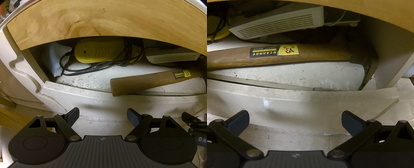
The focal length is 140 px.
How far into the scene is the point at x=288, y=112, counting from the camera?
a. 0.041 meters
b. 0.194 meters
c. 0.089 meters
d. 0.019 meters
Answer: b.
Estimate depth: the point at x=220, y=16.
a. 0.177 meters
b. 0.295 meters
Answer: a.
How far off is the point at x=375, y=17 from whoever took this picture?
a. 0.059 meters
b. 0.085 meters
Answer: b.
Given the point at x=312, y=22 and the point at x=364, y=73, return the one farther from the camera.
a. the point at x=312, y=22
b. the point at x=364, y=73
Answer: b.
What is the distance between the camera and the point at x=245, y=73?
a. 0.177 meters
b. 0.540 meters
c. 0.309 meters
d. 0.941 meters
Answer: a.
